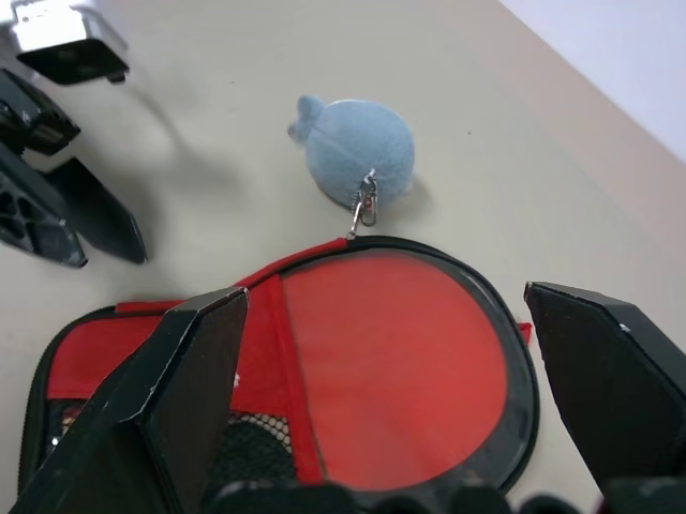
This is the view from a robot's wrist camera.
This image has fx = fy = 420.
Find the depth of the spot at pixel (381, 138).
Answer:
Somewhere near 9.9 inches.
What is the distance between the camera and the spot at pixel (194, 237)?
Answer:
It's roughly 10.1 inches from the lens.
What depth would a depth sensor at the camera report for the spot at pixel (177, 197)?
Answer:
I'd say 10.5 inches.
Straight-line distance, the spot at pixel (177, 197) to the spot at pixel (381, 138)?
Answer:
Somewhere around 5.2 inches.
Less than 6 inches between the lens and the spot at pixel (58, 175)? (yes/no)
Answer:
No.
